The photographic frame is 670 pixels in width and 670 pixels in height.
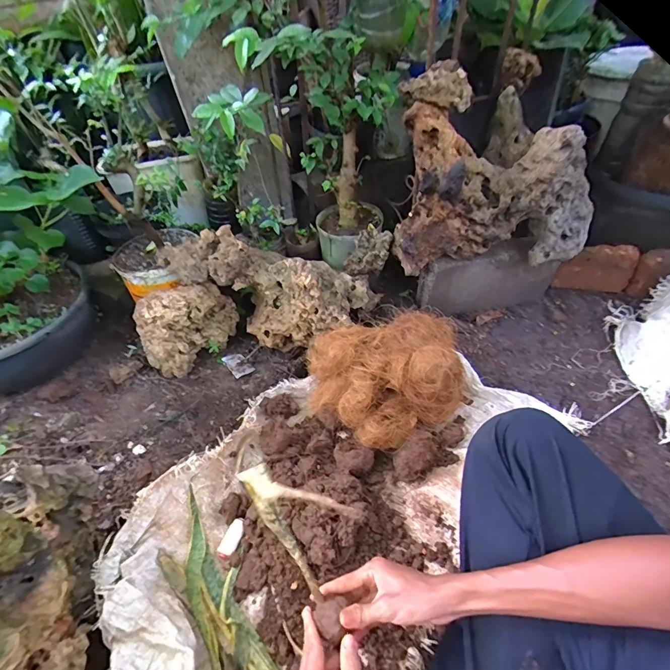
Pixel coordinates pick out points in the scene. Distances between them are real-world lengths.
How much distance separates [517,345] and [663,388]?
26.0cm

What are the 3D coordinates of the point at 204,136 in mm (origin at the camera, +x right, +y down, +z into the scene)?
(-284, -431, 832)

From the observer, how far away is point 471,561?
466mm

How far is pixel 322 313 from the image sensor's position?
2.349ft

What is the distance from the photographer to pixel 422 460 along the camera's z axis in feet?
2.007

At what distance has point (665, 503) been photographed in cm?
58.5

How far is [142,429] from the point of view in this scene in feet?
2.315

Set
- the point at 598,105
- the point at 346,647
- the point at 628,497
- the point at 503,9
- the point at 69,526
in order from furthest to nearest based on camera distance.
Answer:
the point at 598,105 → the point at 503,9 → the point at 69,526 → the point at 628,497 → the point at 346,647

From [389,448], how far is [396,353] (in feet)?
0.511

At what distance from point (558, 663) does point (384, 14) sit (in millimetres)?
887

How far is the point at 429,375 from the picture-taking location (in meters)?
0.618

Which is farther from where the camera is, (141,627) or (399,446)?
(399,446)

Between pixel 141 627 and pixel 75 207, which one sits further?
pixel 75 207

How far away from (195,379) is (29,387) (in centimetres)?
34.3

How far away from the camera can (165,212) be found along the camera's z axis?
85.2 centimetres

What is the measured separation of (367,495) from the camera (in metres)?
0.632

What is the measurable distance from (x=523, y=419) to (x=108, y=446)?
2.236 ft

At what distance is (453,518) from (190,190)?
1.021 m

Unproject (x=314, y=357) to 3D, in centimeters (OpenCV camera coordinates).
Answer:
(-3.8, 4.3, 72.1)

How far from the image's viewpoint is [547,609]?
0.378 metres

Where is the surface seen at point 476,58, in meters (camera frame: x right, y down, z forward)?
(0.262, -0.513, 0.710)

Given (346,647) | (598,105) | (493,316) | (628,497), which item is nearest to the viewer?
(346,647)

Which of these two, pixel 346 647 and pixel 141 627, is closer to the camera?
pixel 346 647
